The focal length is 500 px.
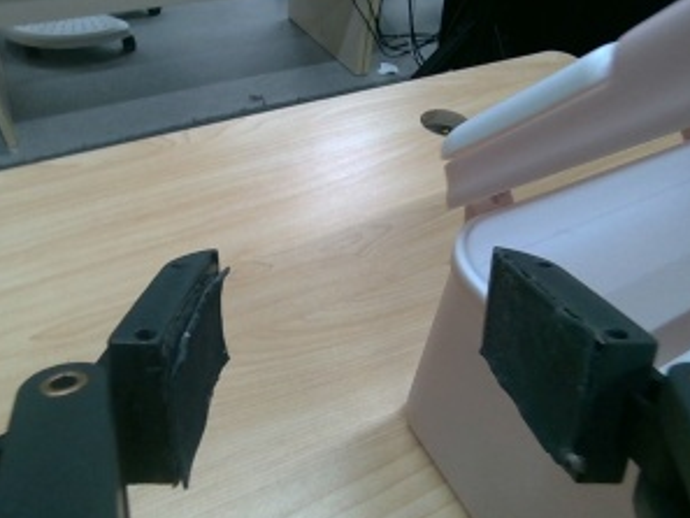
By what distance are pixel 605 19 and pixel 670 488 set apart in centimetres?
133.9

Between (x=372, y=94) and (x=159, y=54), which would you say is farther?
(x=159, y=54)

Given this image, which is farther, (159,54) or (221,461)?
(159,54)

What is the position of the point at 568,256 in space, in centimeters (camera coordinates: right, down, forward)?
(8.9, -0.1, 21.1)

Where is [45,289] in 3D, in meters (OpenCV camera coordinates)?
(-0.196, 0.020, 0.311)

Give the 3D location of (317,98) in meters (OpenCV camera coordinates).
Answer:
(-0.095, -0.528, 1.650)

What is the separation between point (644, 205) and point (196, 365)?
0.23 meters

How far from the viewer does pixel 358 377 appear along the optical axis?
11.70 inches

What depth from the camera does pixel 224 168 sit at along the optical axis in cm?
41.6

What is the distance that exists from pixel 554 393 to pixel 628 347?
0.01 metres

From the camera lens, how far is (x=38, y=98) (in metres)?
1.49

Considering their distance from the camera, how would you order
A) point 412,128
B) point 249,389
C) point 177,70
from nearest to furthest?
point 249,389 → point 412,128 → point 177,70

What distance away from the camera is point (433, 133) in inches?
19.08

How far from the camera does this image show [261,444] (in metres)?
0.26

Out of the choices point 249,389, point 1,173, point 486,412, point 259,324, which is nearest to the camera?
point 486,412

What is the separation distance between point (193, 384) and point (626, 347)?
63mm

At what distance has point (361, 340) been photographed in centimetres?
31.5

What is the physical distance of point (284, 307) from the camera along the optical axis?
32.5 cm

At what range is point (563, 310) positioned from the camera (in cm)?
7.9

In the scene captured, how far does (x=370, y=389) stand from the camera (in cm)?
29.3

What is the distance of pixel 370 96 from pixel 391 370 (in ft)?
1.05

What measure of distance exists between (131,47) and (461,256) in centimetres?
191.6

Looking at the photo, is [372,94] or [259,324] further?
[372,94]
